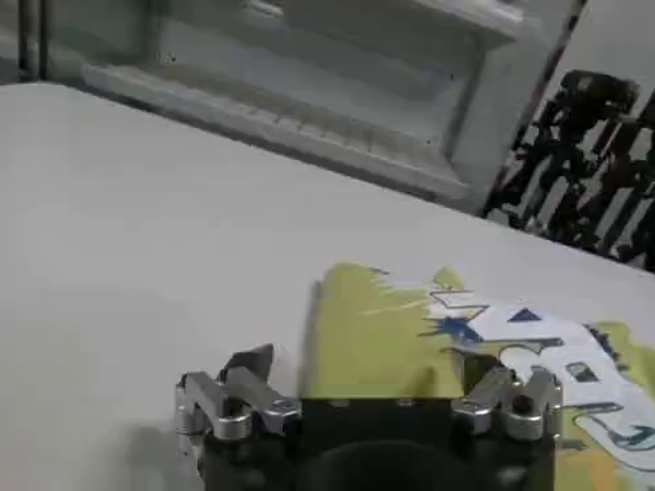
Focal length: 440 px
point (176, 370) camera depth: 0.20 metres
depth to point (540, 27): 0.89 metres
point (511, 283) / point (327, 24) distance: 1.06 metres
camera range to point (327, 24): 1.23 metres
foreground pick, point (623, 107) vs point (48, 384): point (48, 384)
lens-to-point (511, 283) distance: 0.42 metres
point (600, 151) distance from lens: 0.99 metres
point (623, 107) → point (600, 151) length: 0.10 metres
